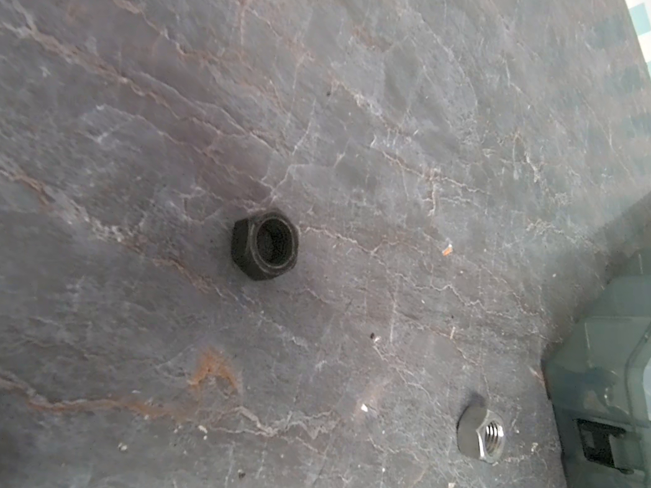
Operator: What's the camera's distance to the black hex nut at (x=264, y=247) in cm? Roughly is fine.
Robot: Somewhere near 15 cm.
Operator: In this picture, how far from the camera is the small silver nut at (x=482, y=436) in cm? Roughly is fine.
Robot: Roughly 21 cm from the viewpoint.
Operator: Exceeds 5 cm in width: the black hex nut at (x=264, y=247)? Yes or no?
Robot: No.
